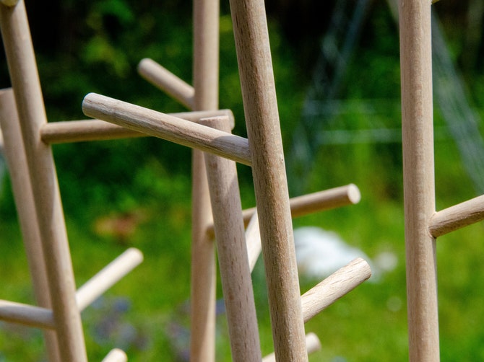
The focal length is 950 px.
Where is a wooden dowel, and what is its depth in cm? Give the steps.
Pixel: (106, 128)
Edge pixels: (41, 135), (232, 114)
Apparent size = √((232 − 41)² + (135 − 114)²) = 192 px
Real size ≈ 11.0 cm
Depth = focal length × real size ÷ apparent size = 950 × 11.0 ÷ 192 = 54.4 cm
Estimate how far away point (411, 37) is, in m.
0.480
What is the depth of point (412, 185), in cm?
49.4
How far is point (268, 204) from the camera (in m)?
0.454
